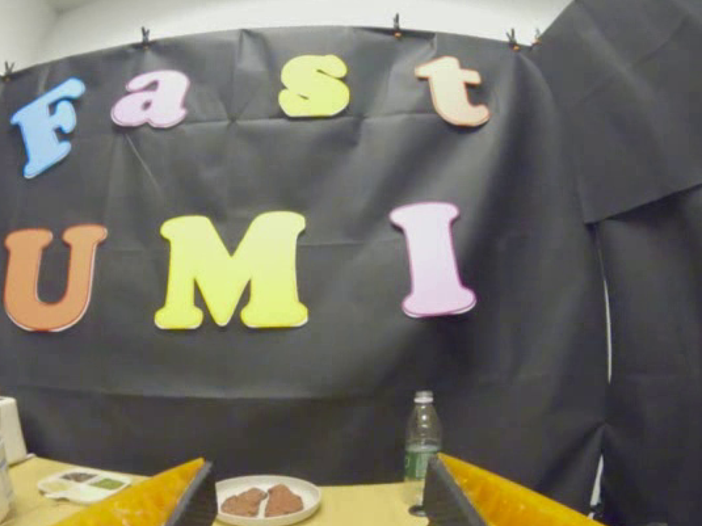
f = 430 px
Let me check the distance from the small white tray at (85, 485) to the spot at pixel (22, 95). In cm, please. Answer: Straight line: 132.9 cm.
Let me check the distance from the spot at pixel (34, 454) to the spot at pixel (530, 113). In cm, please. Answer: Straight line: 167.8 cm.
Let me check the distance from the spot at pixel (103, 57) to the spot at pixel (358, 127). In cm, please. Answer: Straight line: 88.5 cm.
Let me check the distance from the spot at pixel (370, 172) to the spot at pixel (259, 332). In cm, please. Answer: Straight line: 50.4 cm.
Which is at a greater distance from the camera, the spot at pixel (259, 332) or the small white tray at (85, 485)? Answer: The spot at pixel (259, 332) lies farther out.
